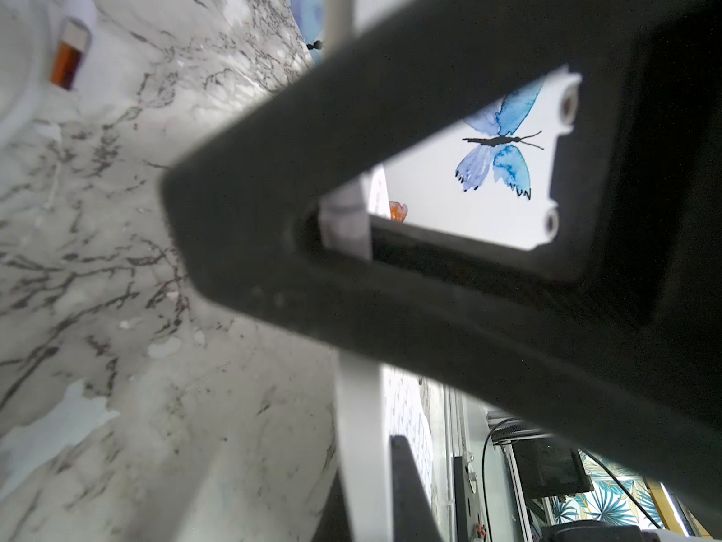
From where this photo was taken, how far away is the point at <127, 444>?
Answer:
Approximately 8.2 centimetres.
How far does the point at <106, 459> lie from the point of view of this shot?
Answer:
That's 7.8 centimetres.
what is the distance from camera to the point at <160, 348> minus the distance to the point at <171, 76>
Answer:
-3.1 centimetres.
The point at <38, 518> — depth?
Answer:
The depth is 6.5 centimetres.
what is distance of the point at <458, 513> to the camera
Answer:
It's roughly 30.2 centimetres from the lens.
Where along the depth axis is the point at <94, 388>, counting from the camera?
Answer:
The camera is 7.9 centimetres from the point at <94, 388>.
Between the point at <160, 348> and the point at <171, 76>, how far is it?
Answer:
~10.3 centimetres
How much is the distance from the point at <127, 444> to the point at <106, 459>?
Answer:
Roughly 0.5 centimetres.
